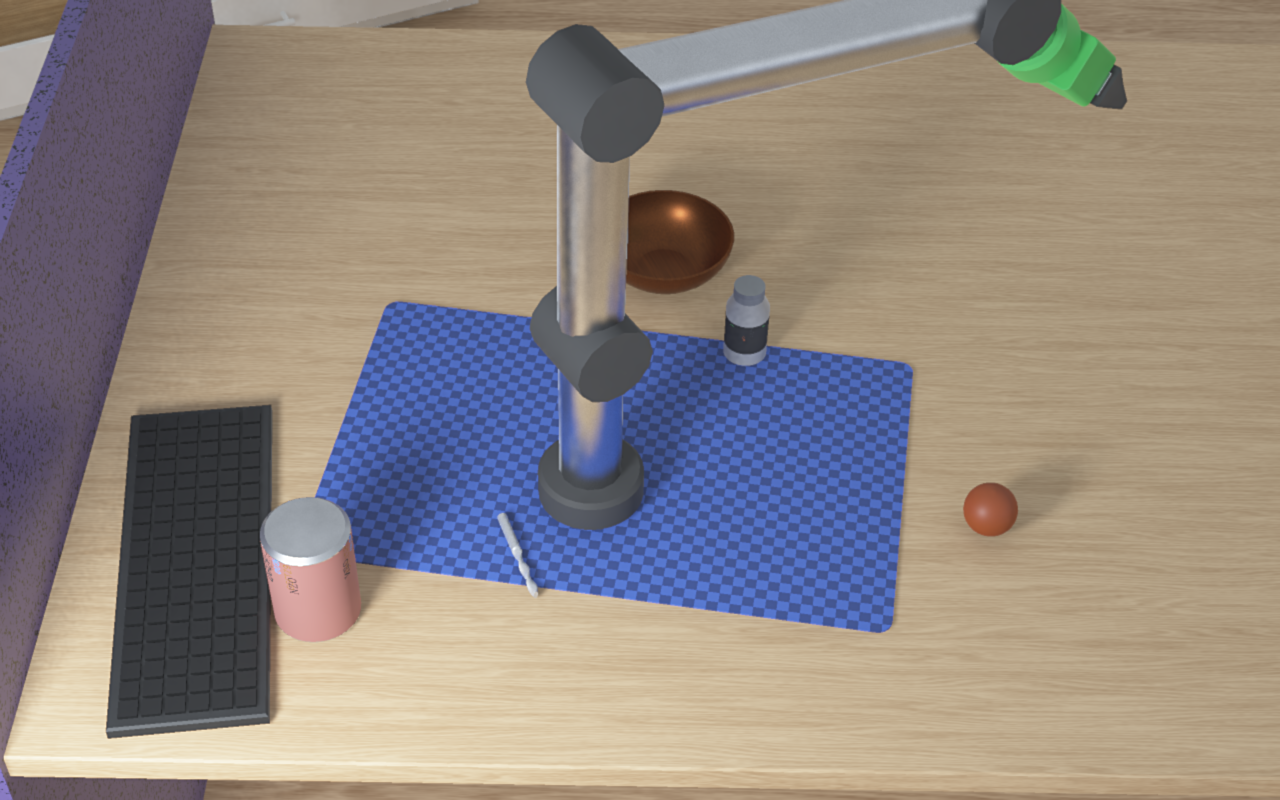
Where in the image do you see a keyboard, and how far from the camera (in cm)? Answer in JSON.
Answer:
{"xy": [193, 575], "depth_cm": 166.4}

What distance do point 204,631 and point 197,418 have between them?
0.829 ft

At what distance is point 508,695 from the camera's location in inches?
62.91

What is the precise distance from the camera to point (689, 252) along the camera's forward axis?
198.7 cm

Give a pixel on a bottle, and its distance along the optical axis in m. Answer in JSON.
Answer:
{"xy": [746, 322], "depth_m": 1.834}

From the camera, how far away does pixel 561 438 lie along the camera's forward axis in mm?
1689

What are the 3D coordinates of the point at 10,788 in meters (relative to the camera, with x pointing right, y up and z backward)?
(-0.513, -0.316, -1.566)

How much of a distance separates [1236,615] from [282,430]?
879 millimetres

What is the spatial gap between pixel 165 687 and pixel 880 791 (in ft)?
3.371

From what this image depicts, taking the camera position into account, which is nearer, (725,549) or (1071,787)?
(1071,787)

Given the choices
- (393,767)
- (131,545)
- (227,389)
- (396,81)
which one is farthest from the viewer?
(396,81)

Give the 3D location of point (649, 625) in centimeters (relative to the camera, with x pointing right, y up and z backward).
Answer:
(0.8, -19.4, -165.2)

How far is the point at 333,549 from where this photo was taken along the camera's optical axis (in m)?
1.564

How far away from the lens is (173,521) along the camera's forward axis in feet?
5.599

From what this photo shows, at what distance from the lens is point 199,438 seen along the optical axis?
1.778m

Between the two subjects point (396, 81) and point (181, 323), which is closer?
point (181, 323)

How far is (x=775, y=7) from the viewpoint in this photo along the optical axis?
3478 mm

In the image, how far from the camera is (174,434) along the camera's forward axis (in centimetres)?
177.7

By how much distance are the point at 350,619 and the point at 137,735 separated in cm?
19.7
